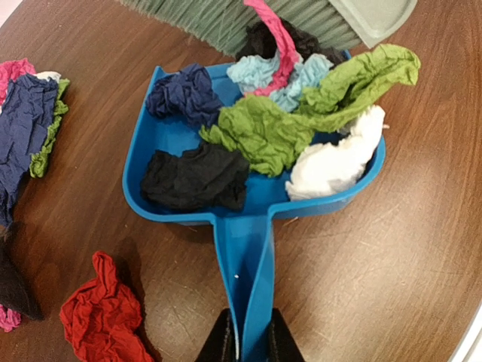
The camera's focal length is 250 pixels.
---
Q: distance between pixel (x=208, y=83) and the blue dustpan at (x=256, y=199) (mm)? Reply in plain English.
Going straight from pixel (x=208, y=83) to the blue dustpan at (x=256, y=199) covers 62 millimeters.
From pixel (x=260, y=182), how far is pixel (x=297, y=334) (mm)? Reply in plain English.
distance from pixel (x=260, y=182) to pixel (x=297, y=334) is roughly 86 millimeters
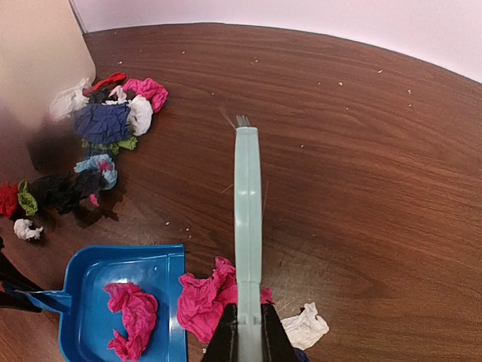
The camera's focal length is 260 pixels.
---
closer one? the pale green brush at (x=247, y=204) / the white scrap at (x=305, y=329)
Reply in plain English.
Comparing the pale green brush at (x=247, y=204) with the white scrap at (x=305, y=329), the nearer to the camera is the pale green brush.
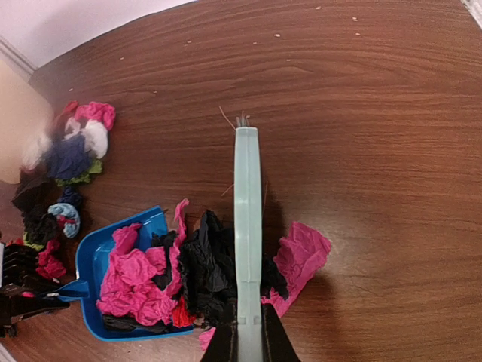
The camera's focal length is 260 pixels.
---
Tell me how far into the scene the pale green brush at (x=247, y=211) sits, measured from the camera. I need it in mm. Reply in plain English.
Seen from the camera, the pale green brush at (x=247, y=211) lies at a depth of 90 millimeters.
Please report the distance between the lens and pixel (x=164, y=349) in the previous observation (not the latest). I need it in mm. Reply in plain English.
In camera coordinates, pixel (x=164, y=349) in the previous observation (not the latest) has a depth of 172 millimeters.
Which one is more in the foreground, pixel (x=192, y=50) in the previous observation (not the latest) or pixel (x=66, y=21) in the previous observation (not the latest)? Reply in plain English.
Looking at pixel (x=192, y=50) in the previous observation (not the latest) and pixel (x=66, y=21) in the previous observation (not the latest), what sits nearer the lens is pixel (x=66, y=21) in the previous observation (not the latest).
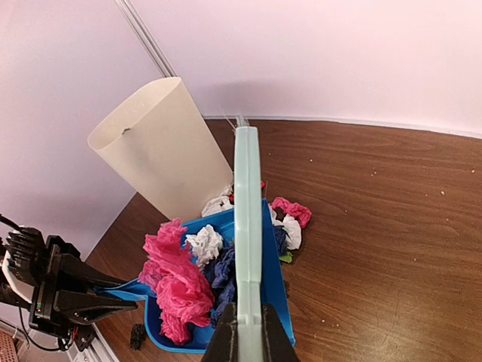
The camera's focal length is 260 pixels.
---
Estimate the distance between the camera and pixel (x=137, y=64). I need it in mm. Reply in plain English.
From the viewpoint of this photo, pixel (x=137, y=64) is 745 millimeters away.
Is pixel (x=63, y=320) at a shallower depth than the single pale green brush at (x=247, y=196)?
No.
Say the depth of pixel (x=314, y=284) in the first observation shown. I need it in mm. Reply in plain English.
The distance between the lens and pixel (x=314, y=284) in the first observation shown is 127 millimeters.
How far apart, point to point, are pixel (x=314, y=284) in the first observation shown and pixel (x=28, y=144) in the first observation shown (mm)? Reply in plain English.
Measured point to point, pixel (x=314, y=284) in the first observation shown and pixel (x=28, y=144) in the first observation shown are 219 millimeters apart.
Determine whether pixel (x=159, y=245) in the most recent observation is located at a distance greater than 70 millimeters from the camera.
Yes.
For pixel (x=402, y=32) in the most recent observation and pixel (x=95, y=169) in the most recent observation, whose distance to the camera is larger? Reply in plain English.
Comparing pixel (x=402, y=32) in the most recent observation with pixel (x=95, y=169) in the most recent observation, the object at greater depth is pixel (x=95, y=169) in the most recent observation.
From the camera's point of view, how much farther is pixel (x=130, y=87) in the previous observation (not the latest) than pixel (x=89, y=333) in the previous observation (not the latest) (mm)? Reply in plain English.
The distance from the camera to pixel (x=130, y=87) in the previous observation (not the latest) minus the distance to pixel (x=89, y=333) in the previous observation (not the latest) comes out to 124 millimeters.
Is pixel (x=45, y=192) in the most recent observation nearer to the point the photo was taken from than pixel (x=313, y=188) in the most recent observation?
No.
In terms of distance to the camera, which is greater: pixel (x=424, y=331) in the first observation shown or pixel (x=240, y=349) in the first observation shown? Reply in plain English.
Between pixel (x=424, y=331) in the first observation shown and pixel (x=240, y=349) in the first observation shown, the more distant from the lens is pixel (x=424, y=331) in the first observation shown.
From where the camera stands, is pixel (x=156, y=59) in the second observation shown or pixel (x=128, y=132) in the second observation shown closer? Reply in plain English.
Out of pixel (x=156, y=59) in the second observation shown and pixel (x=128, y=132) in the second observation shown, closest to the camera is pixel (x=128, y=132) in the second observation shown.
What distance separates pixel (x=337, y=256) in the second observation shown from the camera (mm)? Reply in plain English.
The z-distance from the camera to pixel (x=337, y=256) in the second observation shown is 205 millimeters.
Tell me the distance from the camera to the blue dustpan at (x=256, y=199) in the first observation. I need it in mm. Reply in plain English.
The distance between the lens and the blue dustpan at (x=256, y=199) in the first observation is 118 millimeters.
